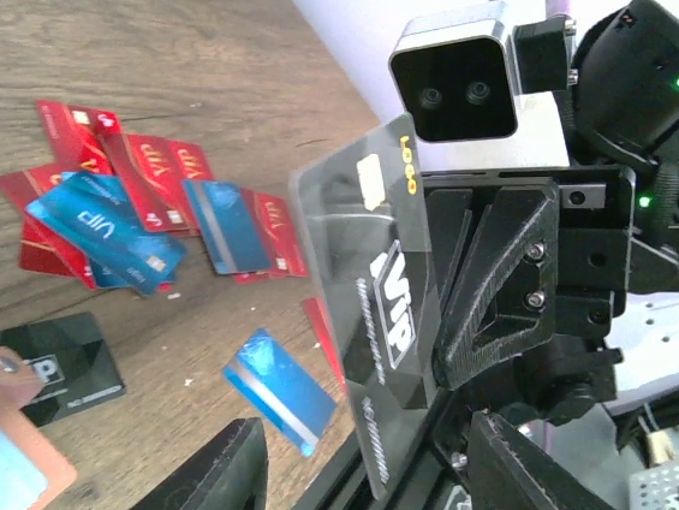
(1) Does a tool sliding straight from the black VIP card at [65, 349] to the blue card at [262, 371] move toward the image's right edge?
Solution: yes
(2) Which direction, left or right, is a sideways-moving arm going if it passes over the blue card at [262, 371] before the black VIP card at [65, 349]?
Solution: left
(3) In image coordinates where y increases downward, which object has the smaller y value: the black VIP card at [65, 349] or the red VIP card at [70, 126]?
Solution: the red VIP card
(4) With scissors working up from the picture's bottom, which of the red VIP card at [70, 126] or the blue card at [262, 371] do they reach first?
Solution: the blue card
